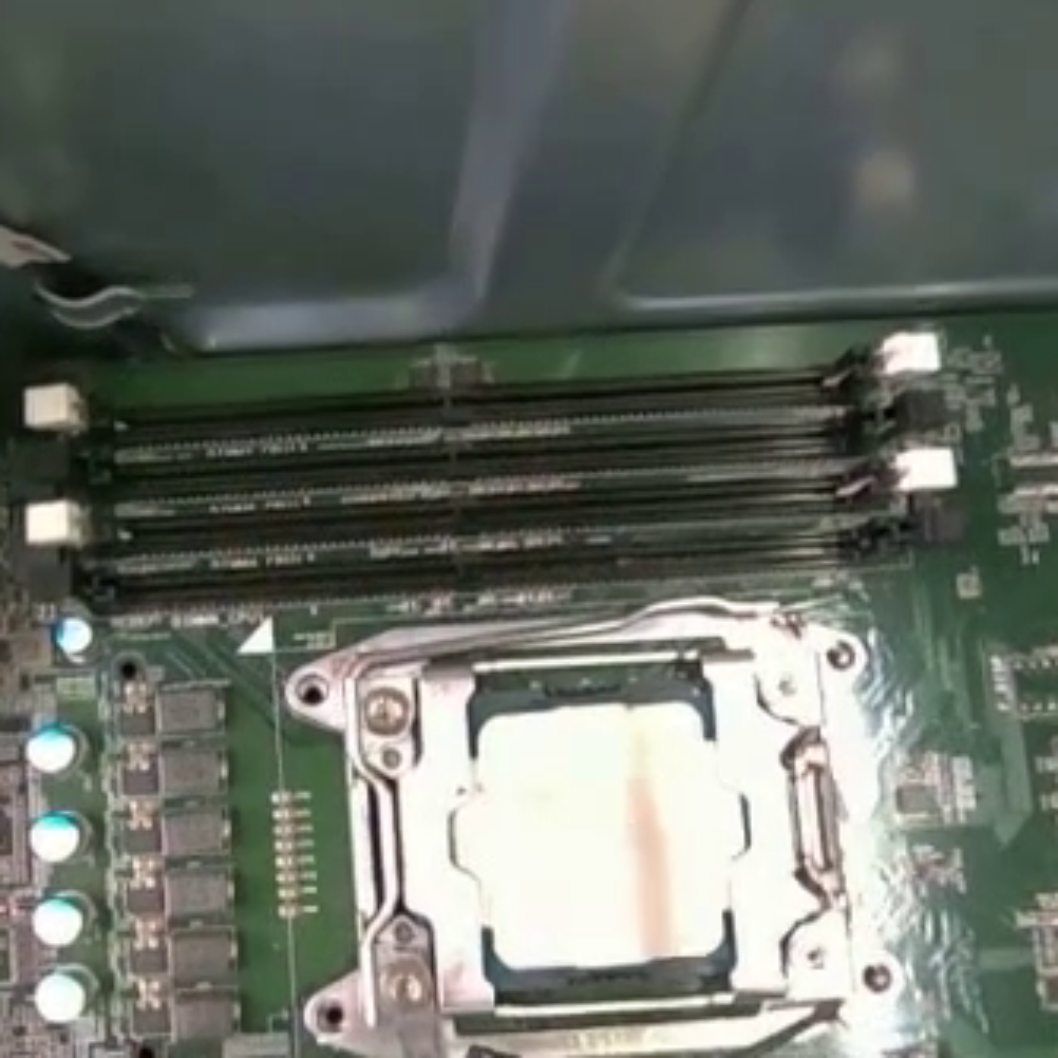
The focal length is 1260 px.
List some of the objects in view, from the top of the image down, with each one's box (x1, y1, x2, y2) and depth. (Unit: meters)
1. black memory slot: [114, 481, 843, 551], 0.226 m
2. black memory slot: [79, 529, 890, 615], 0.226 m
3. cylindrical capacitor: [51, 615, 98, 662], 0.216 m
4. cylindrical capacitor: [25, 722, 86, 776], 0.214 m
5. cylindrical capacitor: [29, 811, 89, 865], 0.212 m
6. cylindrical capacitor: [29, 893, 92, 950], 0.210 m
7. cylindrical capacitor: [32, 966, 98, 1026], 0.209 m

